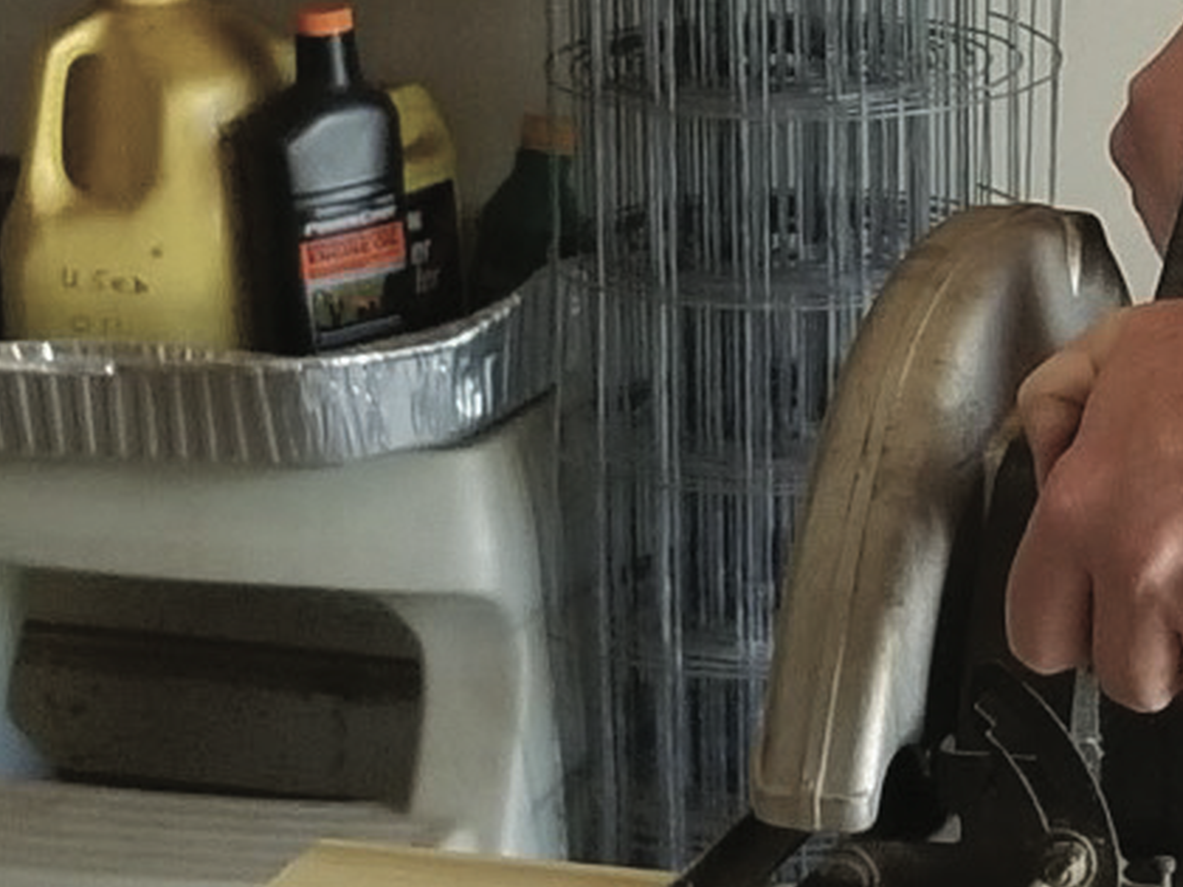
At what distance from the camera does the aluminum foil pan at pixel <201, 389> appear (m)? Answer: 2.37 meters.
